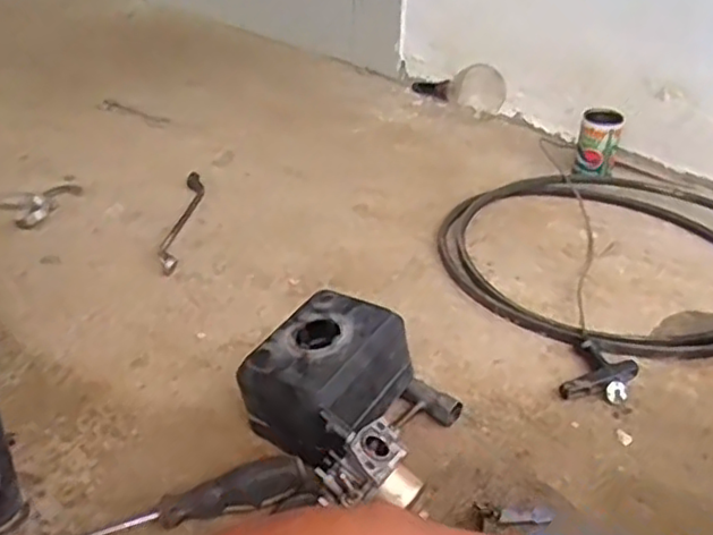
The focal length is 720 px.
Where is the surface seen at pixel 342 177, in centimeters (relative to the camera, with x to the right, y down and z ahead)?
(-1.9, -12.6, 101.1)

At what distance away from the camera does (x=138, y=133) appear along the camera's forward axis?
1114 millimetres

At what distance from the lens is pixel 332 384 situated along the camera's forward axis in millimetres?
550

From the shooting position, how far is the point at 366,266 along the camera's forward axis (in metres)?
0.821

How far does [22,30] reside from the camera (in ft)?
5.204

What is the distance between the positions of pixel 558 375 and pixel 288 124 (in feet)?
2.113

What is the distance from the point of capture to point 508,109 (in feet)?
3.796

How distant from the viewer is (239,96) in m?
1.237

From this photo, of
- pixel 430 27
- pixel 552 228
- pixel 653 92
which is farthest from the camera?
pixel 430 27

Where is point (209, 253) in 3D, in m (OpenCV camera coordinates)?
(-0.170, -0.016, 0.835)

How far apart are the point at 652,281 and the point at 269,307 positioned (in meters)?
0.420

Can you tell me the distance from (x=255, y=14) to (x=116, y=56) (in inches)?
12.85

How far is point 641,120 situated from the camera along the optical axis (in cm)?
103.6

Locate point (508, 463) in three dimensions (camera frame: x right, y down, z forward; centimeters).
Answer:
(12.4, 15.9, 59.0)

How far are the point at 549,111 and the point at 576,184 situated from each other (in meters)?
0.215

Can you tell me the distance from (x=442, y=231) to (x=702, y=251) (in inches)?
12.15

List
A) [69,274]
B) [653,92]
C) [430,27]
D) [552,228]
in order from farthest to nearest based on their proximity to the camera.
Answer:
1. [430,27]
2. [653,92]
3. [552,228]
4. [69,274]

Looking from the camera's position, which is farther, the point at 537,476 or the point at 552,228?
the point at 552,228

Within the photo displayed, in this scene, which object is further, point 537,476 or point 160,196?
point 160,196

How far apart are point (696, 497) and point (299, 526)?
0.372 meters

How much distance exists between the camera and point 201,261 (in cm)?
81.8

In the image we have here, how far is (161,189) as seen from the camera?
0.957m

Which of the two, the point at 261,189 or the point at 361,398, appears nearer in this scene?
the point at 361,398
